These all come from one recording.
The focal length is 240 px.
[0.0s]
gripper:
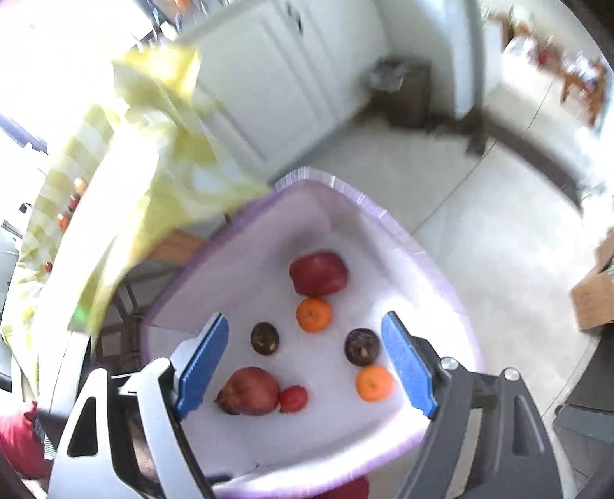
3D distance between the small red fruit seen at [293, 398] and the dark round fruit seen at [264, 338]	3.5 in
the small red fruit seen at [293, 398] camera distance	9.7 in
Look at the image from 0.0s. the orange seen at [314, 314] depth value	11.0 in
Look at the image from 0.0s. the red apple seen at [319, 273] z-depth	10.6 in
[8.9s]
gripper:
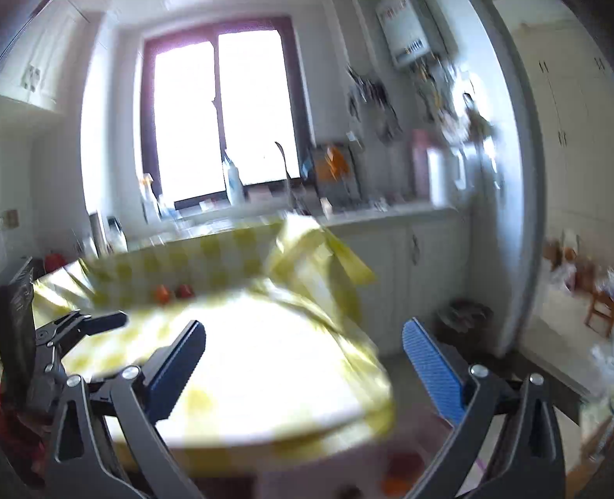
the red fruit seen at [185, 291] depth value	24.2 in
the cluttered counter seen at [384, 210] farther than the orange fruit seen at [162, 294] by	13.6 in
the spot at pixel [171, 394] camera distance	2.7 in
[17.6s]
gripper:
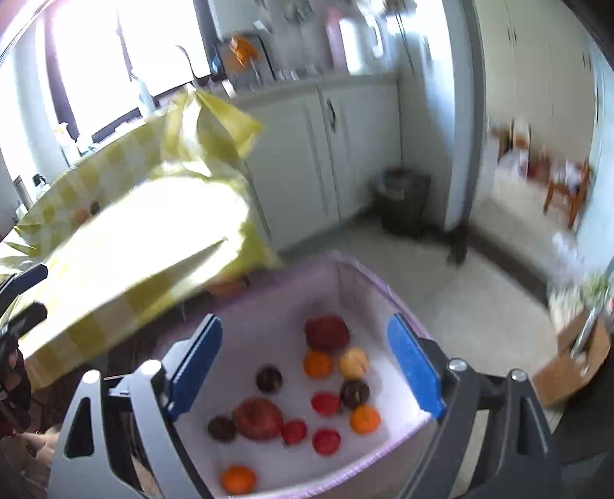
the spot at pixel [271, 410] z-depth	10.2 in
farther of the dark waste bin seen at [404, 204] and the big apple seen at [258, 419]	the dark waste bin
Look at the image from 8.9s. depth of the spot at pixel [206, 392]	11.1 in
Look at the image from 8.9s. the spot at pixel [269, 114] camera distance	50.8 in
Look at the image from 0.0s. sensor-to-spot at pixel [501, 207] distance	22.8 in
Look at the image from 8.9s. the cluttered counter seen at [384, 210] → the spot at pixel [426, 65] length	36.2 in
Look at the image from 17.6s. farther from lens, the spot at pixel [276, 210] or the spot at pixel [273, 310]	the spot at pixel [276, 210]
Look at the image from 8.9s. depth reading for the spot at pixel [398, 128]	43.8 in
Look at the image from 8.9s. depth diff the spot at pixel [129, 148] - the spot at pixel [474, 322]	5.3 in
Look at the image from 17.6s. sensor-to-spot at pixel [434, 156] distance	36.6 in
